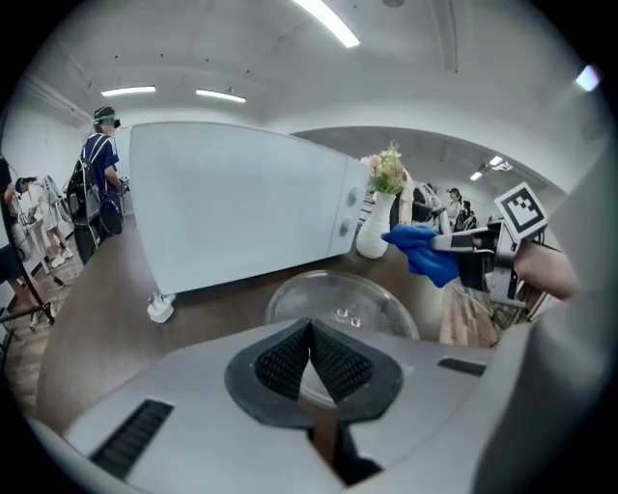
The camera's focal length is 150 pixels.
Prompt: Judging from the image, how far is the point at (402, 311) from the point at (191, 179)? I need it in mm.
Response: 405 mm

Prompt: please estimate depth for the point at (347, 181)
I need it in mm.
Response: 304 mm

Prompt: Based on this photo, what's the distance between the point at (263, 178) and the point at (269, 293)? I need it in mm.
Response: 196 mm

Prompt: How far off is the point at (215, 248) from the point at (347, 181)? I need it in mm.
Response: 291 mm

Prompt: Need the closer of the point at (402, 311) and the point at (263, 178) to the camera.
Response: the point at (263, 178)

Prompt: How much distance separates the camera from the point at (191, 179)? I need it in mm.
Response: 145 mm

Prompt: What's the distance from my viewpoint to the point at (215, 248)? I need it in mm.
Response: 203 mm

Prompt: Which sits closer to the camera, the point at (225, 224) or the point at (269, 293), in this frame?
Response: the point at (225, 224)

